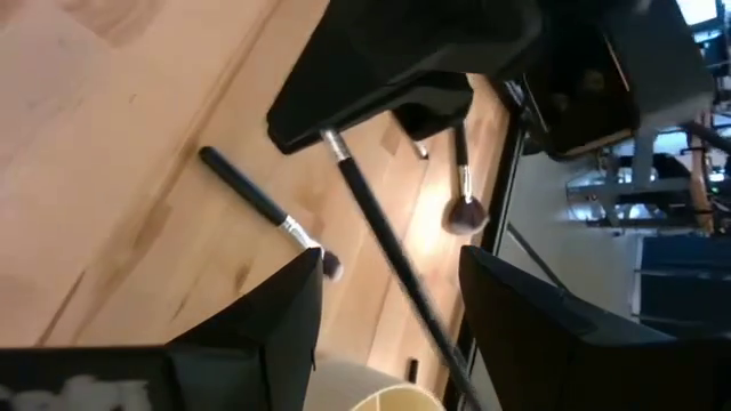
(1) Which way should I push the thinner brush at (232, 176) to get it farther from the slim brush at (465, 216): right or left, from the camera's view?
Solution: left
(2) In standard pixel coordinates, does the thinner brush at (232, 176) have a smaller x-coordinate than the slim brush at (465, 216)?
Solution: yes
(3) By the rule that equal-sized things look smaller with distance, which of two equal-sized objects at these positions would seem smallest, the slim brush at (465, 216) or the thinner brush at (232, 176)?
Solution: the slim brush
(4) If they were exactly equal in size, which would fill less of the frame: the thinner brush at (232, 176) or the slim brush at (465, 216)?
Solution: the slim brush
